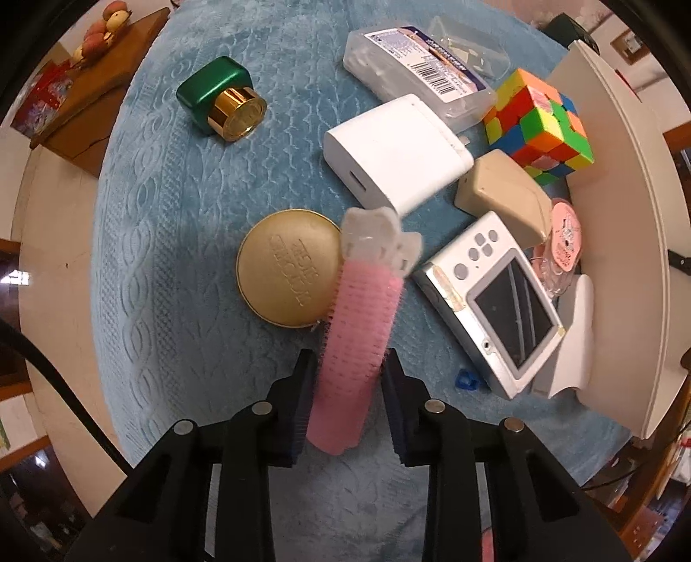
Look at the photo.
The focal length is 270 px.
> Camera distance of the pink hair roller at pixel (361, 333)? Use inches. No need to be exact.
approx. 4 in
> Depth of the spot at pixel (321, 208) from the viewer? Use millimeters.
approx. 123 mm
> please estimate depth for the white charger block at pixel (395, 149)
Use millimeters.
approx. 102 mm
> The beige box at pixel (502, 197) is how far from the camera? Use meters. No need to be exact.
approx. 0.11 m
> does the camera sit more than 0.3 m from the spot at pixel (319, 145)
no
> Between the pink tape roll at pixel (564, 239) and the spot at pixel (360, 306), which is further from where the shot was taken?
the pink tape roll at pixel (564, 239)
